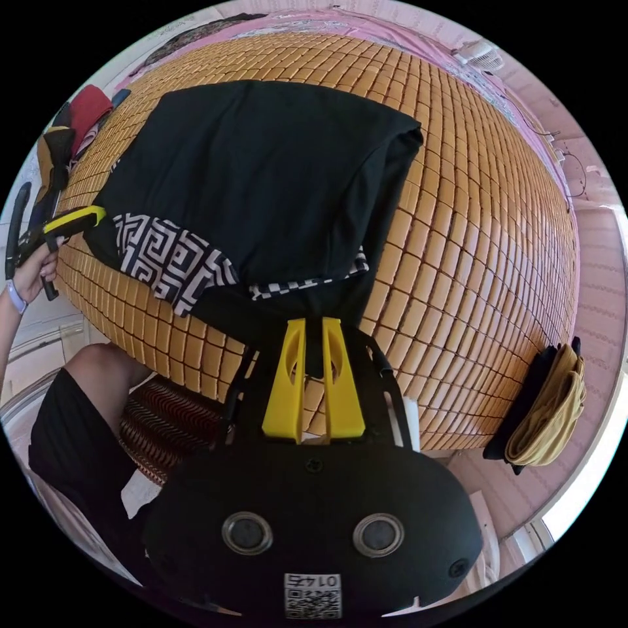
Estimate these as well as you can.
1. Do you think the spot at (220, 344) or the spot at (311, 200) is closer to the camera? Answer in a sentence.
Comparing how far the spot at (220, 344) and the spot at (311, 200) are from the camera, the nearer is the spot at (311, 200).
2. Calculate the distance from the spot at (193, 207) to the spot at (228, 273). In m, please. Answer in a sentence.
A string stretched from the spot at (193, 207) to the spot at (228, 273) would measure 0.075 meters.
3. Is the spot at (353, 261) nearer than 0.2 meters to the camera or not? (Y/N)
Y
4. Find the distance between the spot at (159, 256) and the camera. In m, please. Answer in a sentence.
In camera coordinates, the spot at (159, 256) has a depth of 0.131 meters.
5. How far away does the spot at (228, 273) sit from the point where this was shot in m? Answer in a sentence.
The camera sees the spot at (228, 273) at a depth of 0.135 meters.
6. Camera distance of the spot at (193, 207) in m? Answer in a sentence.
Along the camera's viewing axis, the spot at (193, 207) is 0.124 meters out.
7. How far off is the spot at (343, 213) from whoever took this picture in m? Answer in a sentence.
The distance between the lens and the spot at (343, 213) is 0.124 meters.
